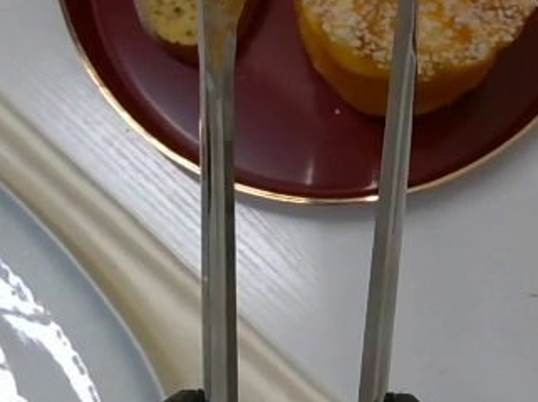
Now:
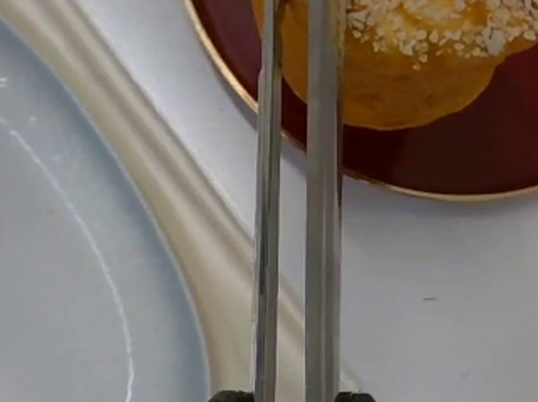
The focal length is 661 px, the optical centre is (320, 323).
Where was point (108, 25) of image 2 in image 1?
[30, 110]
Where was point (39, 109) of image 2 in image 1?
out of view
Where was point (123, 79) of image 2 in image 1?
[52, 156]
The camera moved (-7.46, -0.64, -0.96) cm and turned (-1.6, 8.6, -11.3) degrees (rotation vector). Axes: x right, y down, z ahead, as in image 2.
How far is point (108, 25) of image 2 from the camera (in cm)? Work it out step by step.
Same point in image 1: (30, 110)
Lens distortion: small
Corrected for the turn = (30, 110) rotated by (1.6, -8.6, 11.3) degrees = (-46, 4)
Disparity in x = -46 − 108 = -154 px
Pixels from centre = -46 − 320 = -366 px
Depth = (focal length × move right − pixels from centre × move ahead) ÷ disparity = (661 × (-7.46) − (-366) × (-0.96)) ÷ (-154) = (-4931.06 − 351.36) ÷ (-154) = -5282.42 ÷ (-154) = 34.3 cm
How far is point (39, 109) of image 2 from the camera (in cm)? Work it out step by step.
Same point in image 1: out of view, so can't triangulate
Estimated depth ≈ 32.4 cm
